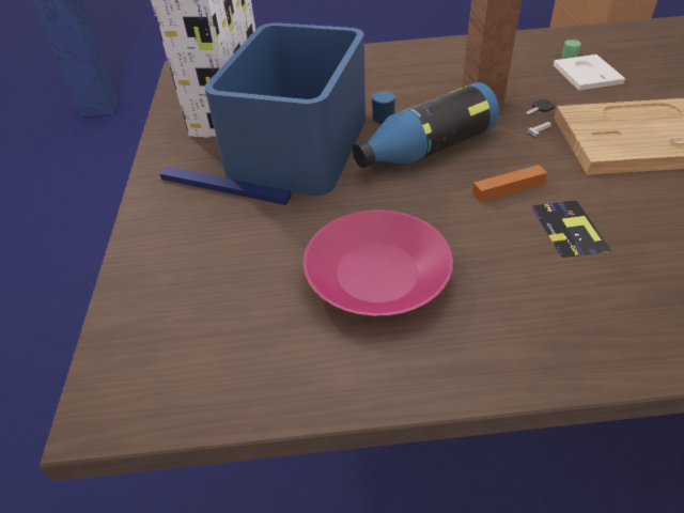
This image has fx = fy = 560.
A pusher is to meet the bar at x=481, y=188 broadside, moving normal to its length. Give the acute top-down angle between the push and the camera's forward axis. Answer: About 20°.
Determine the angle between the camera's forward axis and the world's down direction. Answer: About 46°.
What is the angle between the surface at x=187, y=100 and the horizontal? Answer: About 90°.
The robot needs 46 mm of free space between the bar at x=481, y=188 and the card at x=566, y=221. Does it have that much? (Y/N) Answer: N.
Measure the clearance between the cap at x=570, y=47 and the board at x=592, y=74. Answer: About 9 mm.
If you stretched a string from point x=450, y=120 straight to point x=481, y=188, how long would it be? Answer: About 103 mm.
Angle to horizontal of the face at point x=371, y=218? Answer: About 37°.
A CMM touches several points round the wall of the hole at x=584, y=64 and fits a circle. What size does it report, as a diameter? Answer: About 27 mm.
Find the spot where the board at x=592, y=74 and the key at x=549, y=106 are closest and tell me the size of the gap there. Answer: About 62 mm.
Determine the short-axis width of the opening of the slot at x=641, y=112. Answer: About 41 mm.
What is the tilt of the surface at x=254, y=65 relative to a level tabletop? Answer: About 90°.
